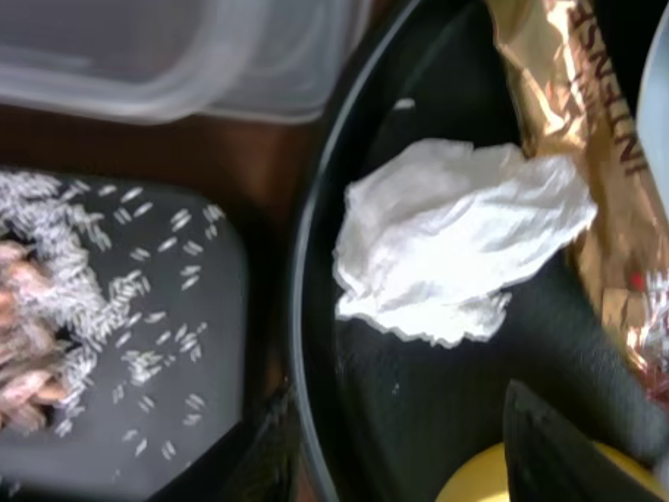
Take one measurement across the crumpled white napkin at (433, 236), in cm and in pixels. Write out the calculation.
Actual span ≈ 6.7 cm
Endpoints: (344, 218), (548, 261)
Span in the image = √((548 − 344)² + (261 − 218)²) = 208 px
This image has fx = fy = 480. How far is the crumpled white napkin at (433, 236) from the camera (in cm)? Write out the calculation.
Distance = focal length × actual span ÷ span in the image = 480 × 6.7 ÷ 208 = 15.5 cm
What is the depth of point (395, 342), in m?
0.193
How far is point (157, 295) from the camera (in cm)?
20.1
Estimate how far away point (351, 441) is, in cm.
19.7
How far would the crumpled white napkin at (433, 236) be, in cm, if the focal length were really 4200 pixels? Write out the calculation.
Distance = focal length × actual span ÷ span in the image = 4200 × 6.7 ÷ 208 = 135.3 cm
